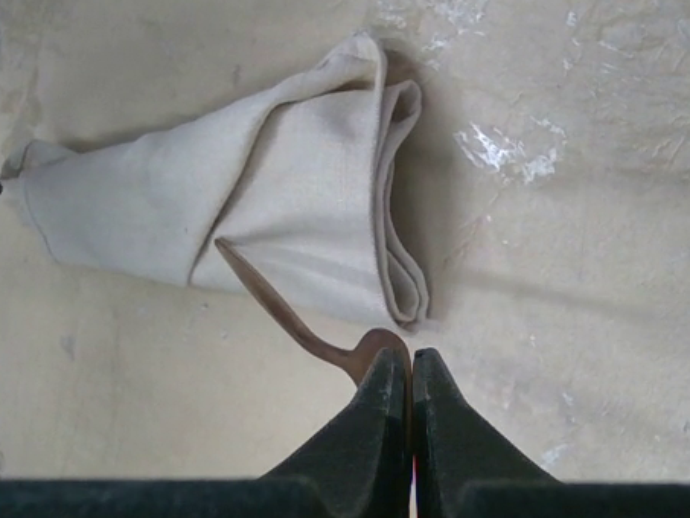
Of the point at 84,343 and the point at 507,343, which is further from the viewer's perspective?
the point at 84,343

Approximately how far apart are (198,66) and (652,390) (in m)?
0.270

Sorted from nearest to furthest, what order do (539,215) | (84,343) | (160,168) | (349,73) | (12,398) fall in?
(539,215) < (349,73) < (160,168) < (84,343) < (12,398)

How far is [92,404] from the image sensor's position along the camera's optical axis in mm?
457

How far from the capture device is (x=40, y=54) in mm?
434

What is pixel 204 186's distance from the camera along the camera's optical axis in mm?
314

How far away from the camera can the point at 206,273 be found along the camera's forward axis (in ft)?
1.095

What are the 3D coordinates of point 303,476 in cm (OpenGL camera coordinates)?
(-0.5, -2.6, -7.8)

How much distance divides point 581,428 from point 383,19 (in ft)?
0.628

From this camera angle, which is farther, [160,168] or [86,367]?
[86,367]

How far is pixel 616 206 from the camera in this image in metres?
0.239

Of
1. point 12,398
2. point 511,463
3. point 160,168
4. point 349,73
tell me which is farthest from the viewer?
point 12,398

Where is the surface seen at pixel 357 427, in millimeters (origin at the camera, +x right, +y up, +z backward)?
(2, -25, -96)

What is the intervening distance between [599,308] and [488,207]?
61 mm

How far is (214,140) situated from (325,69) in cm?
6.1

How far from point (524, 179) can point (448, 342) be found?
0.259 feet

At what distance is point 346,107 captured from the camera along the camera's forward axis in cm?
27.5

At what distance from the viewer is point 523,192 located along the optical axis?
0.855ft

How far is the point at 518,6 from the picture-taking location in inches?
9.95

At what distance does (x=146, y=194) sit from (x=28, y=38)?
173mm

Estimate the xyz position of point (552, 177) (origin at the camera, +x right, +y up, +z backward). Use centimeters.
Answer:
(8.1, 3.2, -25.2)

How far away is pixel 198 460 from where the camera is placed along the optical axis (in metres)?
0.400
